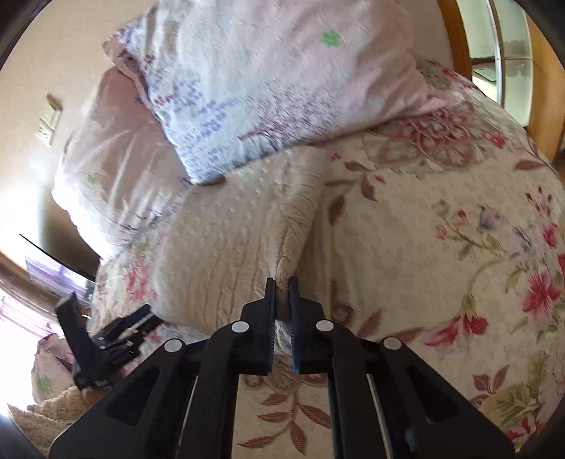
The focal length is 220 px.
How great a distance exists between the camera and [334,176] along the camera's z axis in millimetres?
249

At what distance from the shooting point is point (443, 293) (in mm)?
135

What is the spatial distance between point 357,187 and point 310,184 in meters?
0.063

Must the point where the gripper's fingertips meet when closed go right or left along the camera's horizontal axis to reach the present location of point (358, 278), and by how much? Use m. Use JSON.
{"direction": "right", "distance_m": 0.067}

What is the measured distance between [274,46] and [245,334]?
27.3cm

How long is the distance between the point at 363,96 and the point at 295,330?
9.80 inches

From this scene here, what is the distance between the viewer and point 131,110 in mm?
273

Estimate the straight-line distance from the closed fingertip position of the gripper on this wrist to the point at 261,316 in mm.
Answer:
41

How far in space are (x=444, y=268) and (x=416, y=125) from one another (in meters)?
0.183

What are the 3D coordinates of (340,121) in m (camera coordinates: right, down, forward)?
(0.072, -0.132, 0.237)

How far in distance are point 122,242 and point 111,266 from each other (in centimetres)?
18.6

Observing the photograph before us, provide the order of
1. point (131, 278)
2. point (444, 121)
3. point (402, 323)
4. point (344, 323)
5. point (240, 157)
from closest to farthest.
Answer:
point (402, 323)
point (344, 323)
point (444, 121)
point (240, 157)
point (131, 278)

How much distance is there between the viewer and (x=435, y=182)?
0.179 meters

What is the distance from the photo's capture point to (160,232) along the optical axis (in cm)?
41.4

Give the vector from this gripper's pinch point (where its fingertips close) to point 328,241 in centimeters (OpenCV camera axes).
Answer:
(4.5, -2.5, 8.4)

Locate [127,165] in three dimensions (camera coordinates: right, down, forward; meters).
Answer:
(-0.295, -0.123, 0.326)

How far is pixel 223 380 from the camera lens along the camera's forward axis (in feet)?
0.171

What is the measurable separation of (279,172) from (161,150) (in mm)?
257

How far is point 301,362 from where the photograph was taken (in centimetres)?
6.6

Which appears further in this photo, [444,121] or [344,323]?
[444,121]

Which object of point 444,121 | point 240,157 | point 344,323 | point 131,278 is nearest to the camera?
point 344,323

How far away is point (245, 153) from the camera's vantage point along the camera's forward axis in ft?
0.962

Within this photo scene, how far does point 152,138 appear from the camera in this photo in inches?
12.62

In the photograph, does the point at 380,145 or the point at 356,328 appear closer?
the point at 356,328

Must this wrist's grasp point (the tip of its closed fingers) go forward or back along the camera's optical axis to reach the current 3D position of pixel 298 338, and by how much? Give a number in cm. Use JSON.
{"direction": "back", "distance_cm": 5.3}

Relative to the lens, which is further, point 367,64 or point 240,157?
point 240,157

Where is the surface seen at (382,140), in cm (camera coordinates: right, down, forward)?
(12.6, -11.2, 23.6)
